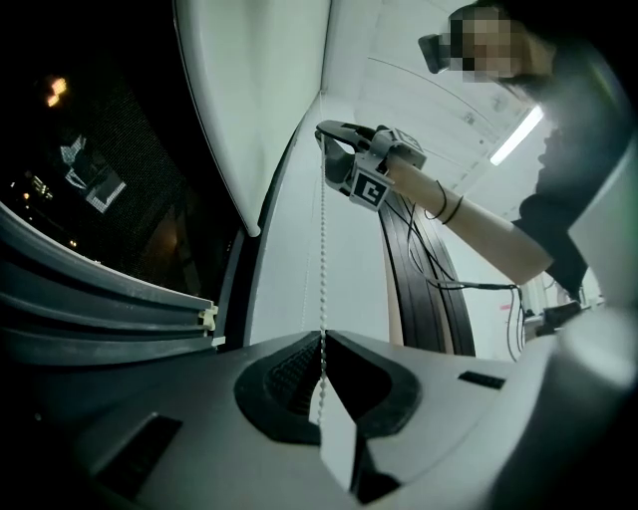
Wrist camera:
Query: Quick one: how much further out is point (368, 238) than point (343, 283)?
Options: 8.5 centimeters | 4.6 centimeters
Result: 4.6 centimeters
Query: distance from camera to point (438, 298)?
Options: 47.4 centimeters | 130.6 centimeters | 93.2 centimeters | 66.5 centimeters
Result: 47.4 centimeters
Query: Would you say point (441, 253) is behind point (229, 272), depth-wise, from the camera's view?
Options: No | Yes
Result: Yes
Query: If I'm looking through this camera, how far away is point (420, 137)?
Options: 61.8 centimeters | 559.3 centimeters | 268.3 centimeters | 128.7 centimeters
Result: 128.7 centimeters
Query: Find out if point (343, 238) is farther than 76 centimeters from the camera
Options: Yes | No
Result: No
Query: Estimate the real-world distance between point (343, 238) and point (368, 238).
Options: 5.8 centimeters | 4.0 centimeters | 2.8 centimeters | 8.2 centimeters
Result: 5.8 centimeters
